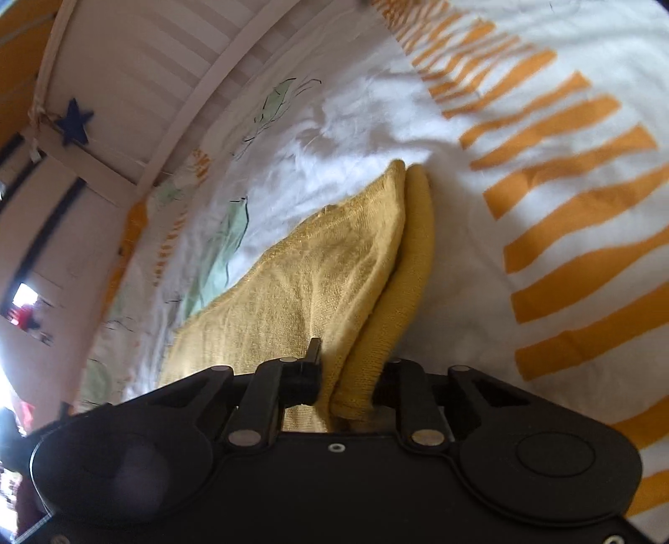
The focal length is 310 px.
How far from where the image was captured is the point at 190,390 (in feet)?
0.250

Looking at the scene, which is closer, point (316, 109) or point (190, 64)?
point (316, 109)

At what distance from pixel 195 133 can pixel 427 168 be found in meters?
1.200

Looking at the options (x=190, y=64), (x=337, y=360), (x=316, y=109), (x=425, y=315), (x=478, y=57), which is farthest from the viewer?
(x=190, y=64)

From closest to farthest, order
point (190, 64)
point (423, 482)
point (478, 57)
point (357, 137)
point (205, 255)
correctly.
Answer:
point (423, 482)
point (478, 57)
point (357, 137)
point (205, 255)
point (190, 64)

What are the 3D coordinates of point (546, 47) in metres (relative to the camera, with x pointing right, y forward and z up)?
(0.145, 0.136, 0.159)

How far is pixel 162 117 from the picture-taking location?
3.268 feet

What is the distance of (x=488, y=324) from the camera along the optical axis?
0.370 feet

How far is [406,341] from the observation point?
136mm

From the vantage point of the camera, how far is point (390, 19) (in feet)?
1.476

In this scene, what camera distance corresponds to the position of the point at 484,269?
0.407 ft

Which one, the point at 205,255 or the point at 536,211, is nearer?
the point at 536,211

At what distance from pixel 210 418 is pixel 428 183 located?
155 millimetres

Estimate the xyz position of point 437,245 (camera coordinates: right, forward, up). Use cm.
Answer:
(4.7, 14.5, 1.4)

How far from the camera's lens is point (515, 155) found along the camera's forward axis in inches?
5.16

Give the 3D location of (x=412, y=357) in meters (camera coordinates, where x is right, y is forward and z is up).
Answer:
(0.032, 0.130, -0.036)

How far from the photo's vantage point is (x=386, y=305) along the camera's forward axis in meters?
0.113

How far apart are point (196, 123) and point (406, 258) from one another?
4.029ft

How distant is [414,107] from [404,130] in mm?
30

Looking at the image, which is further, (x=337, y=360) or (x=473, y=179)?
(x=473, y=179)

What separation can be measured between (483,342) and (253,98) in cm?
101.2

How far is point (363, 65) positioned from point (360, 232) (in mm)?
344

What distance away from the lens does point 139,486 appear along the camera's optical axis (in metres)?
0.037
